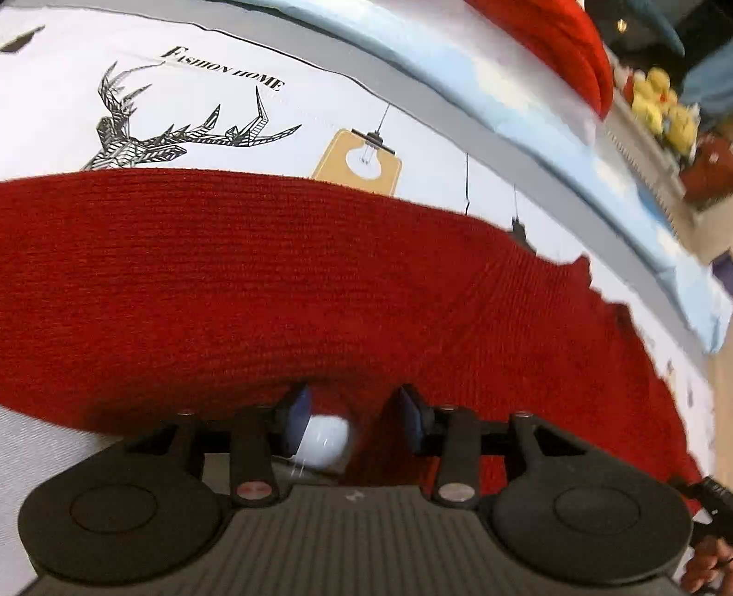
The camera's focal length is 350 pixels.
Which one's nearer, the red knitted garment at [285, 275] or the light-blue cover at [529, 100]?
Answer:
red knitted garment
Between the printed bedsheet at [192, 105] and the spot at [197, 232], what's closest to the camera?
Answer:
spot at [197, 232]
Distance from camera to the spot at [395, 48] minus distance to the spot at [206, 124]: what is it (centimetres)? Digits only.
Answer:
14.1
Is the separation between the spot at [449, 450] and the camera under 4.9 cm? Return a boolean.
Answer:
false
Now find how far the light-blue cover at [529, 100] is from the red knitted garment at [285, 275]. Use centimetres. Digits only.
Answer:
49.8
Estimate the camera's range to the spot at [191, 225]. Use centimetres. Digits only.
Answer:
14.1
